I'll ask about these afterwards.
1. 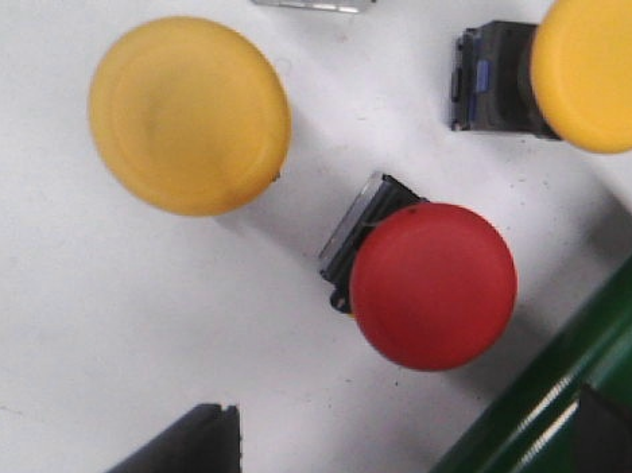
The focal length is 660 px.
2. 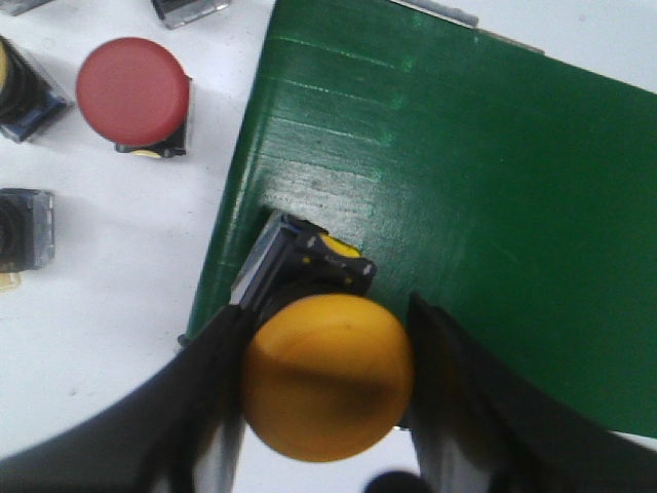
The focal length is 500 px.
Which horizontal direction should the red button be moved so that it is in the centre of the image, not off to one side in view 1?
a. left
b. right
a
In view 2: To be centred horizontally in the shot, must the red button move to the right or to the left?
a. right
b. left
a
